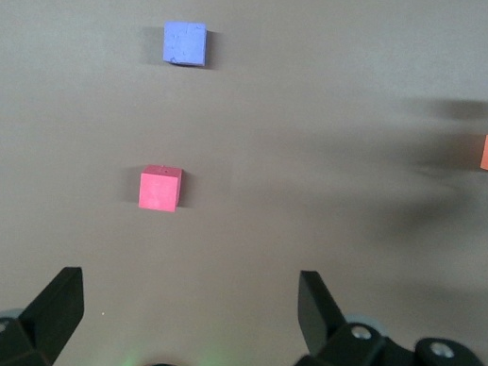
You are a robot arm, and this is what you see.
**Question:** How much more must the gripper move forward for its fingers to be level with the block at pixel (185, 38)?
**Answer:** 40.0 centimetres

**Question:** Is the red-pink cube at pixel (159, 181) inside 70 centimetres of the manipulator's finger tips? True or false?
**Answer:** True

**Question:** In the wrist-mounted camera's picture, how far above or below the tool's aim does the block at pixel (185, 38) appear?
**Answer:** Up 20.0 centimetres

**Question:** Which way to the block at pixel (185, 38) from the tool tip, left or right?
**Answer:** Left

